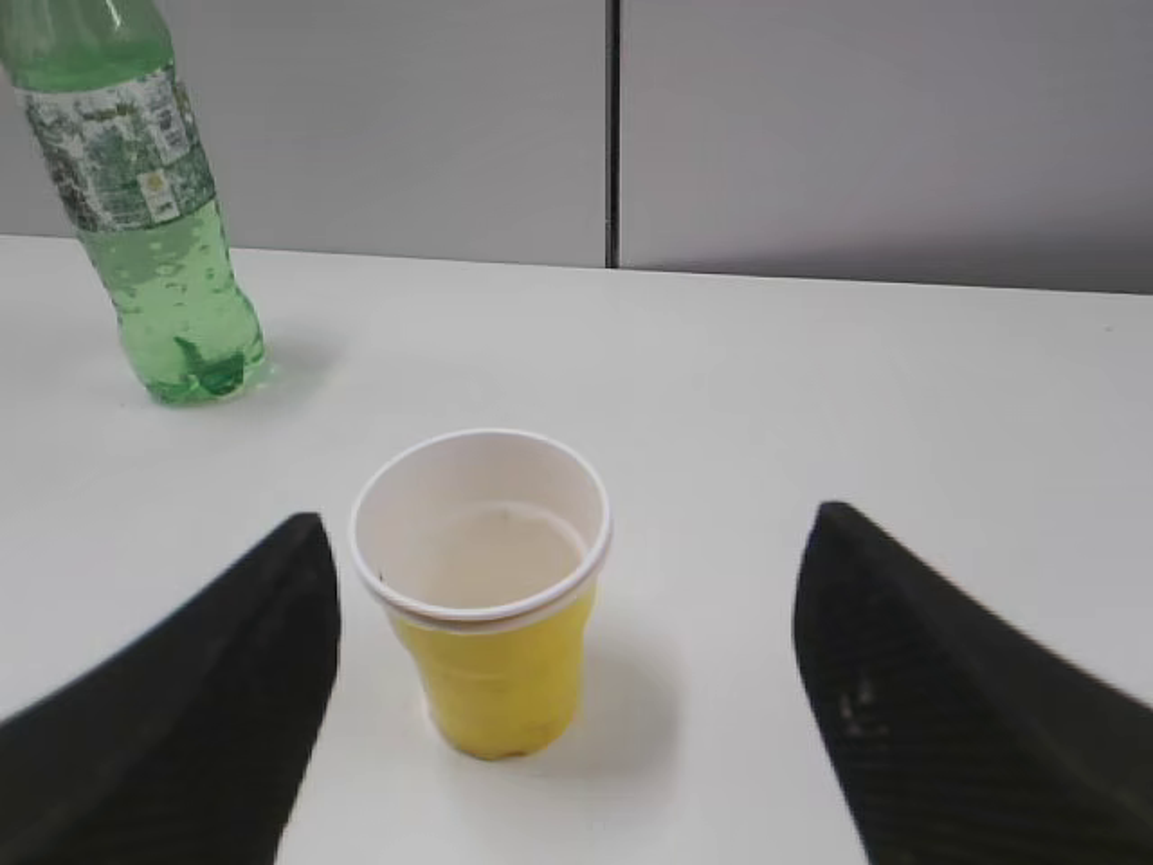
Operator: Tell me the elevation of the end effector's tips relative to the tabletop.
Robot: 16 cm
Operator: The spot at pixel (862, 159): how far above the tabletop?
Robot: 6 cm
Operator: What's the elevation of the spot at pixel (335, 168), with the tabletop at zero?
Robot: 5 cm
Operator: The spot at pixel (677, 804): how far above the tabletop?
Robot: 0 cm
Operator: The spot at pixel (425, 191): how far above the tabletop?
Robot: 4 cm
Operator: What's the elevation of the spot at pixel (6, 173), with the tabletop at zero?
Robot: 4 cm
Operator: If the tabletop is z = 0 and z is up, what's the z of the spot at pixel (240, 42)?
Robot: 12 cm
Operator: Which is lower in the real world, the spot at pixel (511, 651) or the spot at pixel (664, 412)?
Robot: the spot at pixel (664, 412)
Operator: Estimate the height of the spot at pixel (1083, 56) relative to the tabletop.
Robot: 11 cm
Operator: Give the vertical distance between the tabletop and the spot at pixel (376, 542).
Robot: 7 cm
